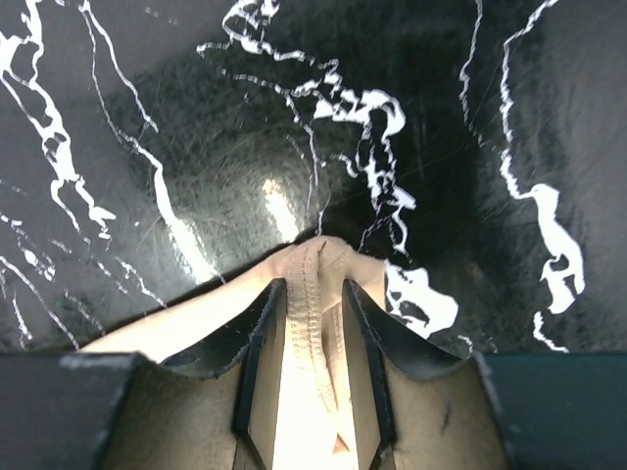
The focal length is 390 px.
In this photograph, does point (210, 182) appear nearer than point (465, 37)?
No

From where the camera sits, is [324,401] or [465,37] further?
[324,401]

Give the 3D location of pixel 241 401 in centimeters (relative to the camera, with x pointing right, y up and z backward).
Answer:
(-1.3, -2.9, -6.7)

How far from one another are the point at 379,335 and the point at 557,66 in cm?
9.7

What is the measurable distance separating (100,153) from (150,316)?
0.083 meters

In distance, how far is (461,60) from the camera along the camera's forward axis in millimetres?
119

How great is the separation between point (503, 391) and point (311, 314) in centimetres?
13.0

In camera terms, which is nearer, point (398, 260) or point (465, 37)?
point (465, 37)

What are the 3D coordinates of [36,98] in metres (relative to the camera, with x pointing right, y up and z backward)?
(-0.117, 0.059, -0.159)

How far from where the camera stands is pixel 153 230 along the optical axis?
172 mm

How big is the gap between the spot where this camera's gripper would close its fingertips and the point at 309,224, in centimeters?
2.6

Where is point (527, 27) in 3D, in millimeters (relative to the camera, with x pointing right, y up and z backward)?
(62, 63, -112)

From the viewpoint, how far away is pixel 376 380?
7.1cm

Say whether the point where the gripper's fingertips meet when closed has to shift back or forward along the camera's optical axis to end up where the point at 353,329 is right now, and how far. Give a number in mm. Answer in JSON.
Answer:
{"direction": "back", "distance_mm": 39}

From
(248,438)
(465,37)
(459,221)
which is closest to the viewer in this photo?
(248,438)

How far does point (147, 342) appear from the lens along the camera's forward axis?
19.3 cm

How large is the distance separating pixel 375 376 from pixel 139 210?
138 millimetres

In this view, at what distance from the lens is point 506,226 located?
137mm

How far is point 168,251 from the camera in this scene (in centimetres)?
17.5

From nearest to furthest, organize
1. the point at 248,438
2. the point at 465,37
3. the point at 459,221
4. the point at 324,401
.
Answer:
the point at 248,438, the point at 465,37, the point at 459,221, the point at 324,401

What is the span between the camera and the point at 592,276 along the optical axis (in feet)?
0.450

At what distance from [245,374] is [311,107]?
0.097 metres

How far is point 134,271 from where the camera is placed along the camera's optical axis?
18.5cm

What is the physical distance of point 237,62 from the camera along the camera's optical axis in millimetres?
135

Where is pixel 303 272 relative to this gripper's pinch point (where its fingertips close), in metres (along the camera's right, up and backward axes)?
(-0.004, 0.006, -0.004)

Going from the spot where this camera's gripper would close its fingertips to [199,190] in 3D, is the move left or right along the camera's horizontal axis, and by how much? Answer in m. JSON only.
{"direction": "left", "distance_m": 0.047}
